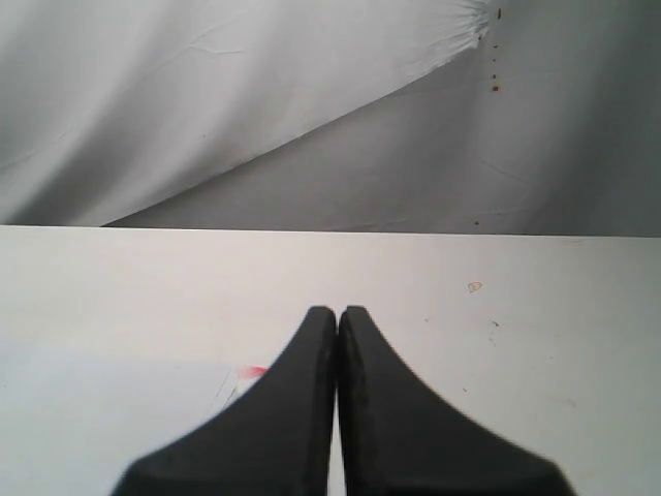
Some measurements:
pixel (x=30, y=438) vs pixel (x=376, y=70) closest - Pixel (x=30, y=438).
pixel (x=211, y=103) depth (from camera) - 36.4 inches.
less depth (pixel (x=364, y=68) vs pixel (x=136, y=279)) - Pixel (x=136, y=279).
